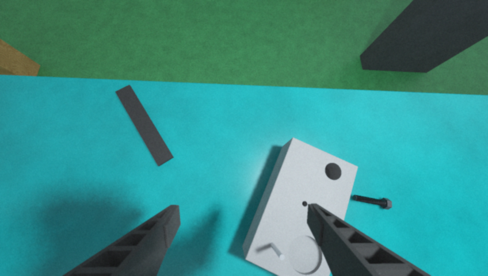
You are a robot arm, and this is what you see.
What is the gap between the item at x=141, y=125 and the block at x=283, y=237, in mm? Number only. 126
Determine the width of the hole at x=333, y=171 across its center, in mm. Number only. 20
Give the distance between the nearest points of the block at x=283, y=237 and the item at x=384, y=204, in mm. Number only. 27
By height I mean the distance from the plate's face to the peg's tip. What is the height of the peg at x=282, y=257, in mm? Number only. 37
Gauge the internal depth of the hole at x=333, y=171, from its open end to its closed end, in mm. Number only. 25
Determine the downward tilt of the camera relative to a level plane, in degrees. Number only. 74
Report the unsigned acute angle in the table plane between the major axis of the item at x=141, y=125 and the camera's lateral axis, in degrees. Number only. 55
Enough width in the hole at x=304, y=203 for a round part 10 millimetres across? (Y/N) N
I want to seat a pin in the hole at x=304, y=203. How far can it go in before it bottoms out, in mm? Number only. 10
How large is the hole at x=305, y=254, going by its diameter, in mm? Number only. 35
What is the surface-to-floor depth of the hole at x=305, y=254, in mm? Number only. 5
